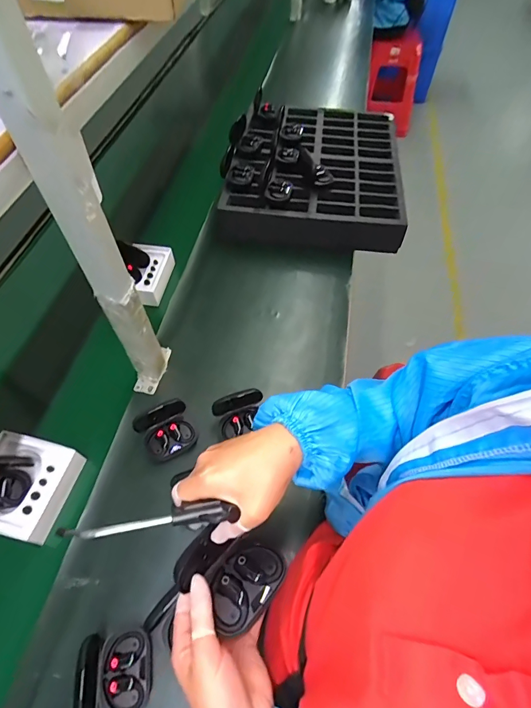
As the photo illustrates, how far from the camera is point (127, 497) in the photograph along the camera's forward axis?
1.863 ft

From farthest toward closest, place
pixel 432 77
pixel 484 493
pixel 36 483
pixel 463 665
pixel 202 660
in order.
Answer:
pixel 432 77
pixel 36 483
pixel 202 660
pixel 484 493
pixel 463 665

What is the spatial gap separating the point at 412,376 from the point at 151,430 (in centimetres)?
44.5

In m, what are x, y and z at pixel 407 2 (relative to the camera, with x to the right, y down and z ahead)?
(0.625, -1.546, 1.671)

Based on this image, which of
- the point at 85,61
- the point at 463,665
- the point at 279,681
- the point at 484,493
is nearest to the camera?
the point at 463,665

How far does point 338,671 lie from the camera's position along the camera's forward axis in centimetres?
21.8

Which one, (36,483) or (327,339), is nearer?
(36,483)

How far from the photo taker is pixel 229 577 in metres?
0.35

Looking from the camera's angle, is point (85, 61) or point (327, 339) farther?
point (327, 339)

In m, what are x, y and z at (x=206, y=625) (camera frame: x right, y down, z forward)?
(-0.047, 0.217, 0.303)

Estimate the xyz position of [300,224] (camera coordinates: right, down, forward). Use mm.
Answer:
(81, -295, 867)

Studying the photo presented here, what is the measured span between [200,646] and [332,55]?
2.16 m

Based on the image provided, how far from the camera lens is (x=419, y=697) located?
0.18 meters

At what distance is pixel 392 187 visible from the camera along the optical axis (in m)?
0.91

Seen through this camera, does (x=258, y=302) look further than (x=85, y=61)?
Yes

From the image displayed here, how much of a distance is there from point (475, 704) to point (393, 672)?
38mm

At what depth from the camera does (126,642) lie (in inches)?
18.99

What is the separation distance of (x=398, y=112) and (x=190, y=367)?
7.594 ft

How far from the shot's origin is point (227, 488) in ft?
1.04

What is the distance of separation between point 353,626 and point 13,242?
35.21 inches

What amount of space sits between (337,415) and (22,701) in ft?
1.78

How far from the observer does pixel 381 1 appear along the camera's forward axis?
5.605 feet

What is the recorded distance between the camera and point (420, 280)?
5.646ft
